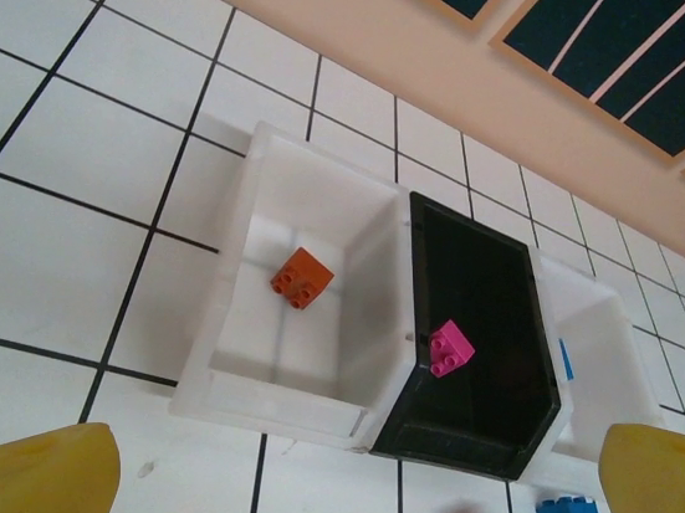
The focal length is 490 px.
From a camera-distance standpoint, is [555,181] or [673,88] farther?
[555,181]

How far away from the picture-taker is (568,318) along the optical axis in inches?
18.81

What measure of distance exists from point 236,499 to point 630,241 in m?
0.673

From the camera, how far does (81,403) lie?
25.7cm

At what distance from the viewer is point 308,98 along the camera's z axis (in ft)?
1.623

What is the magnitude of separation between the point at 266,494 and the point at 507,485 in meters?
0.196

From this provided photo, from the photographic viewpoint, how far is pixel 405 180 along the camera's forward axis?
19.92 inches

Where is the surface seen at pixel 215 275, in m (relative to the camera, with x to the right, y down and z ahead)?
(-0.065, 0.010, 0.252)

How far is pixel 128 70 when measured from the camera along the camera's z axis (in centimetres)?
39.4

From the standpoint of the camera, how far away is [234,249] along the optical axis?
0.262 m

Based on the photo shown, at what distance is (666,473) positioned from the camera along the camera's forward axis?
0.242 ft

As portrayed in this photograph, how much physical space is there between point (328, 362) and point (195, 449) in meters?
0.107

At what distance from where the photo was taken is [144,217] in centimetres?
33.3

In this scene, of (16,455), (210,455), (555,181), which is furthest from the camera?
(555,181)

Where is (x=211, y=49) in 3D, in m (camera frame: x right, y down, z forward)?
(-0.121, -0.192, 0.460)

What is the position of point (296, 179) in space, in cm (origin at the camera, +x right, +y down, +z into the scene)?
(-3.2, -5.4, 34.7)

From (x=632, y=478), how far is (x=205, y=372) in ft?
0.679

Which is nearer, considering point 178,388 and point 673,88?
point 178,388

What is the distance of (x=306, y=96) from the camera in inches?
19.48

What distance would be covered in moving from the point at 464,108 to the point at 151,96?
37.1cm

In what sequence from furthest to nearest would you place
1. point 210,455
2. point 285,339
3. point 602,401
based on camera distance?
point 602,401 → point 285,339 → point 210,455

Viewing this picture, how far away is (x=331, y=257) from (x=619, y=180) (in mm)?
502
